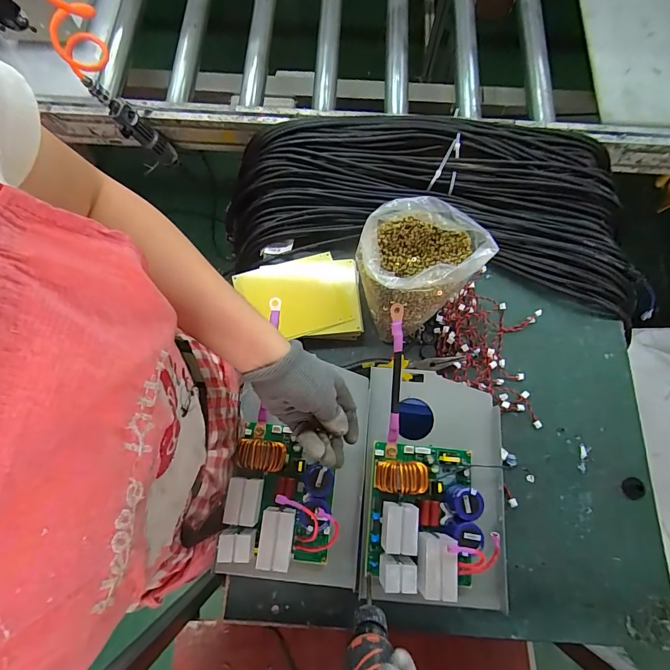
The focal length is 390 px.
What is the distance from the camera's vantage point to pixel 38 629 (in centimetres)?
16.8

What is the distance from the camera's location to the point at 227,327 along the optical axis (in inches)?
13.71

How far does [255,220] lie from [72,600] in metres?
0.61

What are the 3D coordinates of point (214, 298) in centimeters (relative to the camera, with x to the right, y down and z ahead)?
(-10.7, -3.2, 34.3)

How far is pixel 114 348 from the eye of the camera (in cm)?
19.2

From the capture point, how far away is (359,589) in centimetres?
43.7

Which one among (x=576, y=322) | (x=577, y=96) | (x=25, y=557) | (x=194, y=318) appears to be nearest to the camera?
(x=25, y=557)

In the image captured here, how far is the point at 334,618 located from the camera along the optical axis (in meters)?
0.51

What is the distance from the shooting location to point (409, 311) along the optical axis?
569mm

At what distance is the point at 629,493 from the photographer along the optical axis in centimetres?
55.9

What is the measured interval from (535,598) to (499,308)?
1.361ft

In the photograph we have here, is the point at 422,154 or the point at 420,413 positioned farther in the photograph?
the point at 422,154

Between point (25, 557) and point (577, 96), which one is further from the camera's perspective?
point (577, 96)

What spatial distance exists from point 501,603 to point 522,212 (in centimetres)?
58.3

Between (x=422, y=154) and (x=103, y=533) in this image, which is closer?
(x=103, y=533)

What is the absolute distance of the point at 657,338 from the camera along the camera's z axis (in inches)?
48.66

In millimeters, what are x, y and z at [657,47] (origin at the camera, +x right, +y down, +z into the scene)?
(678, -604, 817)

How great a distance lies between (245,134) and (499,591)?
0.85m

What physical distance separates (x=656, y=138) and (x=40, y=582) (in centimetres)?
104.8

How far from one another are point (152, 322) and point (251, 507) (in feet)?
0.90

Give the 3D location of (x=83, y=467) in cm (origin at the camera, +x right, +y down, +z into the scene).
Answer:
(-11.8, 6.2, 18.3)

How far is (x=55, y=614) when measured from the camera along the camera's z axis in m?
0.17

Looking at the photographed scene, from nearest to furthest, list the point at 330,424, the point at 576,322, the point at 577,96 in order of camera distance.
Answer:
1. the point at 330,424
2. the point at 576,322
3. the point at 577,96
